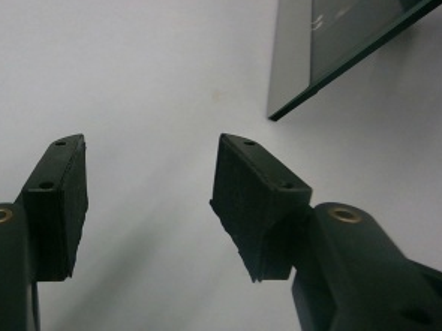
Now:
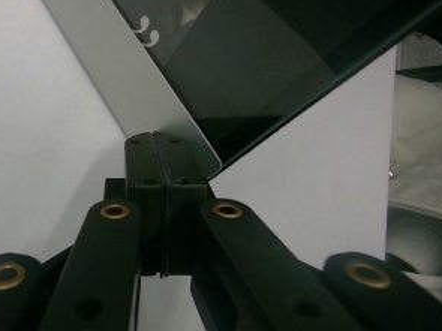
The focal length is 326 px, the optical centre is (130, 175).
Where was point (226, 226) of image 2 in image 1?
on the gripper
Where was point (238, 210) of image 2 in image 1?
on the gripper
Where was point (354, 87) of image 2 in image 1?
out of view
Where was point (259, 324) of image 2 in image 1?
on the gripper
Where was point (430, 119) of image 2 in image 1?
out of view
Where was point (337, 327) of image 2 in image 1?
on the gripper
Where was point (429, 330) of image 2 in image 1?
on the gripper
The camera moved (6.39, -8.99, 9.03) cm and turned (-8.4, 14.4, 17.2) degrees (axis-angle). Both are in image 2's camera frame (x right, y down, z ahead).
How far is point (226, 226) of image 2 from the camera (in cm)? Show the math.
Same point in image 1: it moves with the camera, so can't triangulate
Depth ~ 6.5 cm
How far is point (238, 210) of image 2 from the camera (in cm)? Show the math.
Same point in image 1: it moves with the camera, so can't triangulate
Depth ~ 7.0 cm
